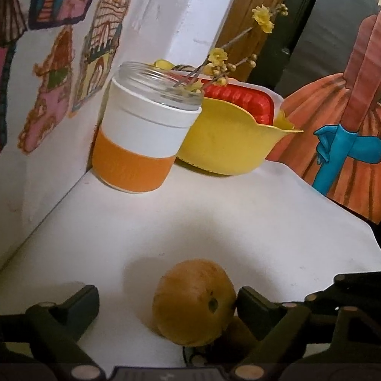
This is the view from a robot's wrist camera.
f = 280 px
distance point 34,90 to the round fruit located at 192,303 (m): 0.125
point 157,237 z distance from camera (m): 0.227
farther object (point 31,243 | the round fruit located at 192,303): point 31,243
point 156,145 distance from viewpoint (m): 0.237
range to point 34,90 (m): 0.097
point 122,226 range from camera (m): 0.220
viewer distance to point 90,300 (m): 0.131
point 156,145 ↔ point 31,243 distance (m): 0.130
